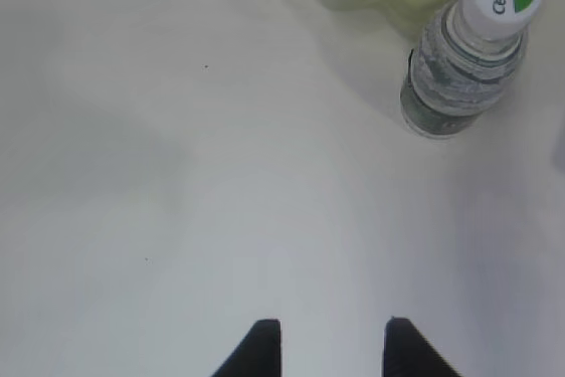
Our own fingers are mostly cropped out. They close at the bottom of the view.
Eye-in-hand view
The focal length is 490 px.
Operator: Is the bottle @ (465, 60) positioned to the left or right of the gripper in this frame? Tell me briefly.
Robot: The answer is right.
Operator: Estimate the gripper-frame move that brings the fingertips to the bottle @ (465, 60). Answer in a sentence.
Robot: Move 2.7 inches to the right, 2.5 inches up and 6.5 inches forward.
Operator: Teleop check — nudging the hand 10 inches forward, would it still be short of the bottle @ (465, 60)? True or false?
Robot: false
